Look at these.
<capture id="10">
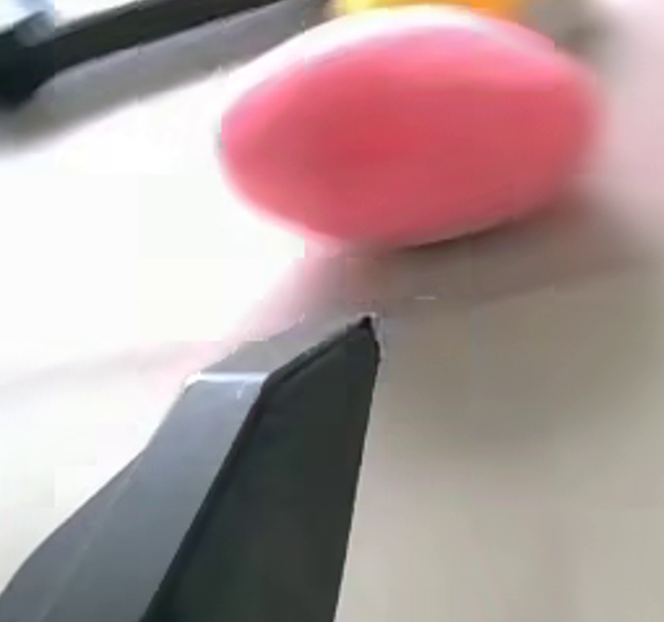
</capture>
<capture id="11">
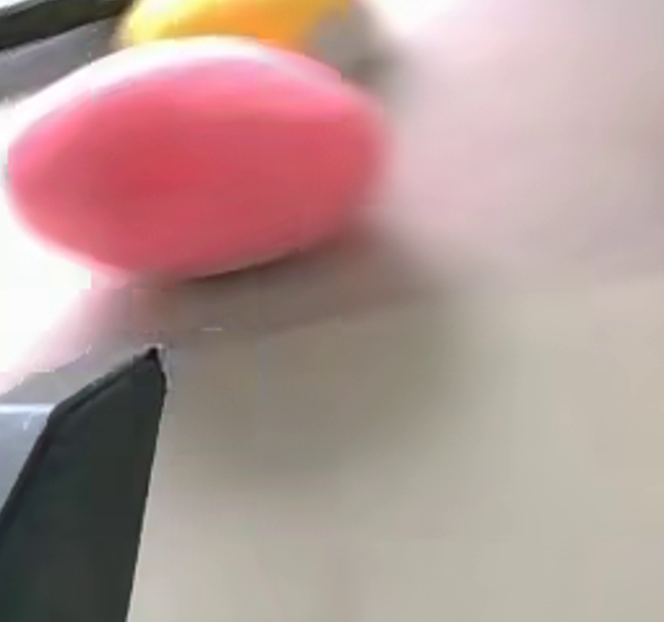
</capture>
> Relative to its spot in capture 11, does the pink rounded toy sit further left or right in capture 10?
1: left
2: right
2
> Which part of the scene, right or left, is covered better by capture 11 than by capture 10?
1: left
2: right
2
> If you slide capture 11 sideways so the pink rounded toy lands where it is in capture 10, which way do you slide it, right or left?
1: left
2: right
2
